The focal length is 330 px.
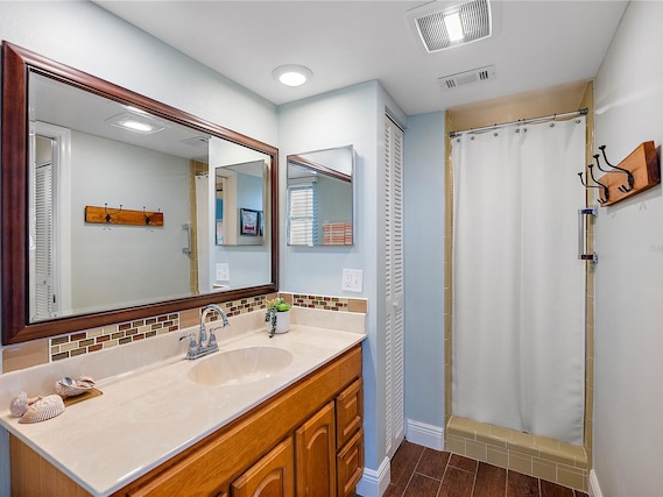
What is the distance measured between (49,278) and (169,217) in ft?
1.72

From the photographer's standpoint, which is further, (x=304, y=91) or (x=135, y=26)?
(x=304, y=91)

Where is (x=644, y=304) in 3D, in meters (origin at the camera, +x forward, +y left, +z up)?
(1.14, -1.04, -0.19)

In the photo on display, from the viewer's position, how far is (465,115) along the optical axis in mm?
2439

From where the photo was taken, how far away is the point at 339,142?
6.33 feet

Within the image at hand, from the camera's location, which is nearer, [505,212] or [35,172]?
[35,172]

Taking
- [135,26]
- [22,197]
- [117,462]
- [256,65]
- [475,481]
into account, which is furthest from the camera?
[475,481]

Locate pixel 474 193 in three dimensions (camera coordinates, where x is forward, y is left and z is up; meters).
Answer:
(2.31, -0.98, 0.38)

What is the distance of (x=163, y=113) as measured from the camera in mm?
1436

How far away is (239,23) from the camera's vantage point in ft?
4.42

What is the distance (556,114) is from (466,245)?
991 millimetres

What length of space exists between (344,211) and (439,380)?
1369 mm

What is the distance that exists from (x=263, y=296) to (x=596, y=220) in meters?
1.91

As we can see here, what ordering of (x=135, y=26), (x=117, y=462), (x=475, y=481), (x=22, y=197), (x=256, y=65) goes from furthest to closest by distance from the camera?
(x=475, y=481)
(x=256, y=65)
(x=135, y=26)
(x=22, y=197)
(x=117, y=462)

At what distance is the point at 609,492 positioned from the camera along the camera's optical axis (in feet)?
5.13

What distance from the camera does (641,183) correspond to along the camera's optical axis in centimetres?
110

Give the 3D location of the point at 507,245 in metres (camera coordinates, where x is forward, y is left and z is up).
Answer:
(2.22, -1.15, 0.02)

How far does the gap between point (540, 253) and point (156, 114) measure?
7.49 ft

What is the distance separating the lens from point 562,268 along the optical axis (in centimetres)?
208

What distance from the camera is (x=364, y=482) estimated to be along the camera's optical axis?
6.08 feet

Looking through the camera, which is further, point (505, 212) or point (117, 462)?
point (505, 212)

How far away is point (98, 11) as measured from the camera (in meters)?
1.21

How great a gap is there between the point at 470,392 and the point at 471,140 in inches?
68.5
